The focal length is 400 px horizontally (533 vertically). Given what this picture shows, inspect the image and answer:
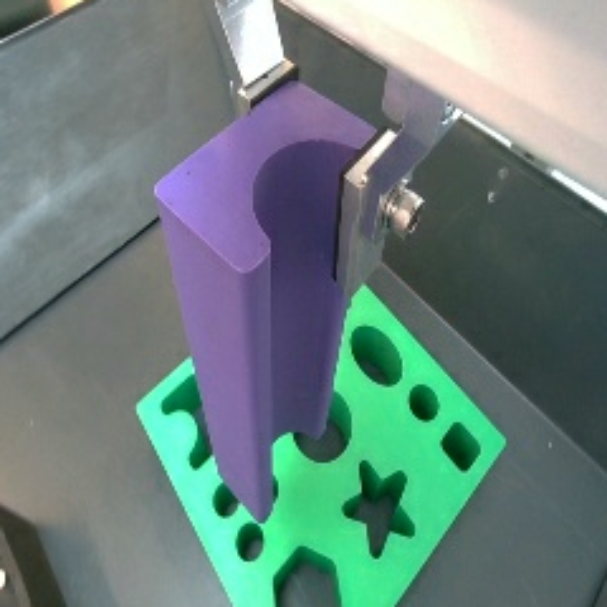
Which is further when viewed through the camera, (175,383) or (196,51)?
(196,51)

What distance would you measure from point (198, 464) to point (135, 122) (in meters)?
0.344

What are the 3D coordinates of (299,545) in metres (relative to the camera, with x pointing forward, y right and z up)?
(0.298, -0.003, -0.138)

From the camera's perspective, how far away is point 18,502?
35.8 cm

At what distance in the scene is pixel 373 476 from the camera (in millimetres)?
332

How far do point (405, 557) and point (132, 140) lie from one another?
469mm

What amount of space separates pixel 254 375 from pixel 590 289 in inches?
13.05

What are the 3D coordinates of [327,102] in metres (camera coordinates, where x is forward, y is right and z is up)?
(0.128, 0.008, 0.049)

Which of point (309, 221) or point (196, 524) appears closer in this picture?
point (309, 221)

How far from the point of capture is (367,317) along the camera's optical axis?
0.389m

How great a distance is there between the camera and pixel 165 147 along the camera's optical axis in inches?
20.52

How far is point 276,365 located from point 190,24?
1.603ft

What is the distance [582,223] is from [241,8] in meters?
0.321

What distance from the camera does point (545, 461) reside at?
37.6cm

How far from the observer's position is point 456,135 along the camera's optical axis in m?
0.375

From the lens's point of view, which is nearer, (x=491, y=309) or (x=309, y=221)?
(x=309, y=221)

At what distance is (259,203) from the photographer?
11.9 cm

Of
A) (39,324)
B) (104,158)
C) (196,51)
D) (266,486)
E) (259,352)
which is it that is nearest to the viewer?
(259,352)

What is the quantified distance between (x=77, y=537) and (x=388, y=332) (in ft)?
1.048

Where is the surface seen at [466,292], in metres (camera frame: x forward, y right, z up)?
(0.418, 0.171, 0.009)

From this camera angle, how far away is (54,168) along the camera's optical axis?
1.494 feet

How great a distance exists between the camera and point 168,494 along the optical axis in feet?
1.189

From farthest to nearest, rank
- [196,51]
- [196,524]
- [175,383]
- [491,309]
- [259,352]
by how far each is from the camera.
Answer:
[196,51], [491,309], [175,383], [196,524], [259,352]
